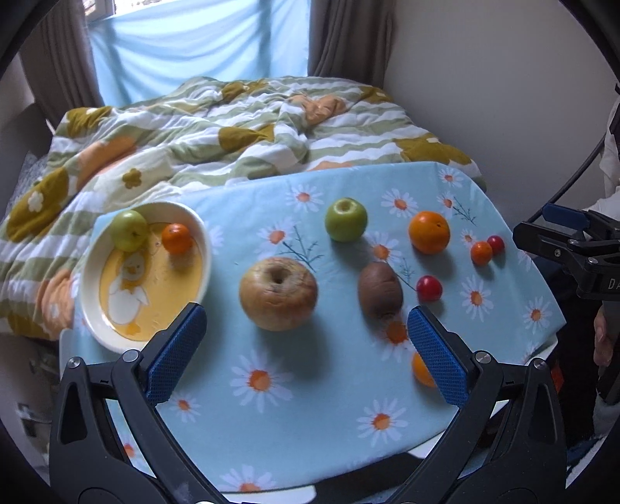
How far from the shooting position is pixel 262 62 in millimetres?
1144

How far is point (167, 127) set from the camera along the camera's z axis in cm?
70.1

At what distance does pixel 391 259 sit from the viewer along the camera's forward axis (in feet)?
0.952

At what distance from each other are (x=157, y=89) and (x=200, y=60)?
12.45 inches

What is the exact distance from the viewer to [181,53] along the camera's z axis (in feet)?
2.993

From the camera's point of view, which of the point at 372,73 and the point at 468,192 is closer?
the point at 468,192

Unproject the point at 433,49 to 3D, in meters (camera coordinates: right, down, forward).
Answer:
(0.562, -0.844, 0.709)

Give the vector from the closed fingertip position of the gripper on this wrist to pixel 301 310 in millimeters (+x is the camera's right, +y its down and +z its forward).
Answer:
(-5, 27, 64)

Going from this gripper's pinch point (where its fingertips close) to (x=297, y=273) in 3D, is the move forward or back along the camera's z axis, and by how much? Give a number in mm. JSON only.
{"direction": "forward", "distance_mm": 81}

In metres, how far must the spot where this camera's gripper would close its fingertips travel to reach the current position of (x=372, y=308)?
0.121

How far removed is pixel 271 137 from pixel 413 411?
0.724 meters

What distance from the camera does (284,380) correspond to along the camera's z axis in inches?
8.02

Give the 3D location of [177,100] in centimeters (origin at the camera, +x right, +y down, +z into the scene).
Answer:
(-56.4, -58.5, 79.2)

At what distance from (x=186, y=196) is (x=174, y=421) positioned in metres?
0.307

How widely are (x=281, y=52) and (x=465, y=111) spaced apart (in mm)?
1087

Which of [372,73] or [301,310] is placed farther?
[372,73]

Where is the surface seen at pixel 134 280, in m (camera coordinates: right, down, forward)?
(-0.218, 0.055, 0.238)

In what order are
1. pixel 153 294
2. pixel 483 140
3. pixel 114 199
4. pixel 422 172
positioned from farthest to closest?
pixel 483 140
pixel 114 199
pixel 422 172
pixel 153 294

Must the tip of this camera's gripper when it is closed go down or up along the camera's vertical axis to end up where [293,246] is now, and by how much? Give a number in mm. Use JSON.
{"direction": "up", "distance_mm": 23}

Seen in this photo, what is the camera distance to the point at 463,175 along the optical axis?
0.387m

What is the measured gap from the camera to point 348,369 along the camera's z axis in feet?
0.700

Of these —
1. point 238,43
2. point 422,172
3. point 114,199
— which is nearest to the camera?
point 422,172

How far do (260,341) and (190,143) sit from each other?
652 millimetres

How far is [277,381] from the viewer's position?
0.665 ft

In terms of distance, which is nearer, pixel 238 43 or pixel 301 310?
pixel 301 310

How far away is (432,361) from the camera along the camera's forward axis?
0.079 meters

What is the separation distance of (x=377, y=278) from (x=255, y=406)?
180 mm
